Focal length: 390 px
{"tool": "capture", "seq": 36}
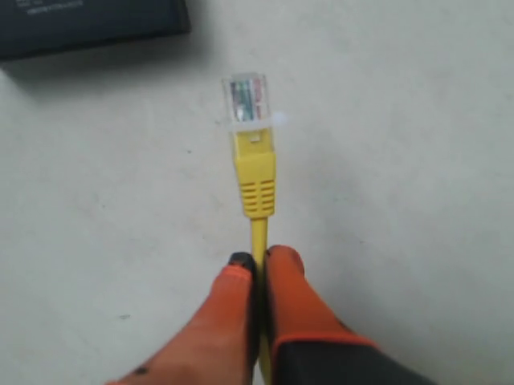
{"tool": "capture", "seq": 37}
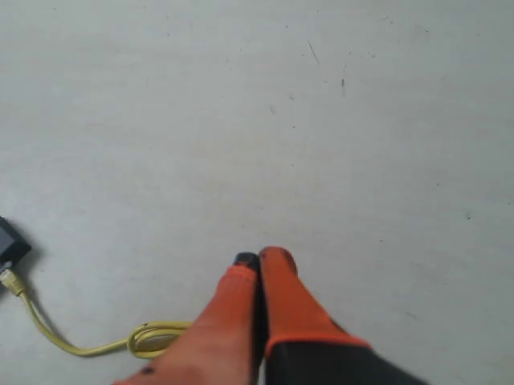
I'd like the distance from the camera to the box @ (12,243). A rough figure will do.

37cm

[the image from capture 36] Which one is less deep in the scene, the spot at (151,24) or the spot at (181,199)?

the spot at (151,24)

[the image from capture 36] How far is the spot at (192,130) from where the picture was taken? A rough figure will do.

18cm

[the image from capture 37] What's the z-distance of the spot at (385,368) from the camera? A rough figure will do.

6cm

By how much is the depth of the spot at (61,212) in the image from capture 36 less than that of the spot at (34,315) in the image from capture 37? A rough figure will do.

15cm

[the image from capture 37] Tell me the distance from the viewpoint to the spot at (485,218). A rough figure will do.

36cm

